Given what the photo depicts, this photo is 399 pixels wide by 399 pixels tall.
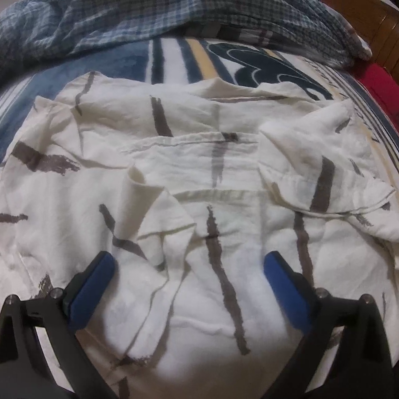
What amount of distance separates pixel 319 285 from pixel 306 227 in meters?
0.04

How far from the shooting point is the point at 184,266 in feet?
0.32

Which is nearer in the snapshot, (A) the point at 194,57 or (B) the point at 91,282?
(B) the point at 91,282

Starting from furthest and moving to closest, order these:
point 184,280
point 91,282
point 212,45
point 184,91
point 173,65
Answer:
1. point 212,45
2. point 173,65
3. point 184,91
4. point 184,280
5. point 91,282

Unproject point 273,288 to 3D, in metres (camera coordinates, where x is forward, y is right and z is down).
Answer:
(0.088, 0.041, 0.048)

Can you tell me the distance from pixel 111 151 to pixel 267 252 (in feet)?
0.42

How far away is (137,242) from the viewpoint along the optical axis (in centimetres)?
10.3

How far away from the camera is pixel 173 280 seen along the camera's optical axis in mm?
95

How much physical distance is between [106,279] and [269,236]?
0.326 feet

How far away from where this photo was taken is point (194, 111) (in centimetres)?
13.5

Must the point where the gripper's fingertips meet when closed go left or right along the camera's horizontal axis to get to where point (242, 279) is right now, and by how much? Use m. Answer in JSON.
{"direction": "right", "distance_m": 0.032}

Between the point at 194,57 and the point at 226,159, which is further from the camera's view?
the point at 194,57

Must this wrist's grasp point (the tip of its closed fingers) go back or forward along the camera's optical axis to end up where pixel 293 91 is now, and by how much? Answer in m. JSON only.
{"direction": "forward", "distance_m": 0.046}

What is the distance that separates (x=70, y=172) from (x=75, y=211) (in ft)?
0.11

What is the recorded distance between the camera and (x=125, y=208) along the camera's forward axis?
0.11 meters

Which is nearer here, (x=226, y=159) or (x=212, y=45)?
(x=226, y=159)

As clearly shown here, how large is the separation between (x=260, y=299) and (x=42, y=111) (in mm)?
237

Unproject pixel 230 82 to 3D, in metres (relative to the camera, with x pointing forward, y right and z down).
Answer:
(0.199, 0.040, -0.145)

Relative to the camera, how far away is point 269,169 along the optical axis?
0.419 ft

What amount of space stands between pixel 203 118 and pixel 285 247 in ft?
0.36

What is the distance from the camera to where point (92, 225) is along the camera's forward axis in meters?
0.10

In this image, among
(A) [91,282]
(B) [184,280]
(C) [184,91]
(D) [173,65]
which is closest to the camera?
(A) [91,282]

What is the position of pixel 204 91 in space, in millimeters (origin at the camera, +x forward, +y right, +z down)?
(165, 6, -106)

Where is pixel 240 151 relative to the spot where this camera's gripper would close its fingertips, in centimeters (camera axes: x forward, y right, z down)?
(0.3, 3.8, -7.2)

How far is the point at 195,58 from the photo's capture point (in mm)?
225

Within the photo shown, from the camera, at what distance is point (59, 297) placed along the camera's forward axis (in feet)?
0.19

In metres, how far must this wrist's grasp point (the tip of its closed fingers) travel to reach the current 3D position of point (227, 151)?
0.08
